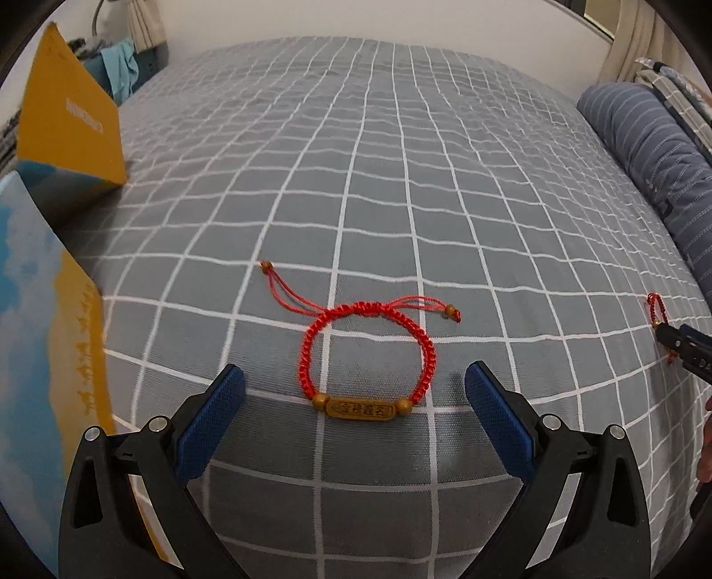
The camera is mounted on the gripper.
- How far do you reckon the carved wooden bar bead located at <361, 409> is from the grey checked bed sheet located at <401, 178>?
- 192 mm
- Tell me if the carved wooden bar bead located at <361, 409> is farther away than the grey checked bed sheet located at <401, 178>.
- nope
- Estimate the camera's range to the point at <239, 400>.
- 104 mm
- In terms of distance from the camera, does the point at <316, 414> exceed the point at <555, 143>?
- nope
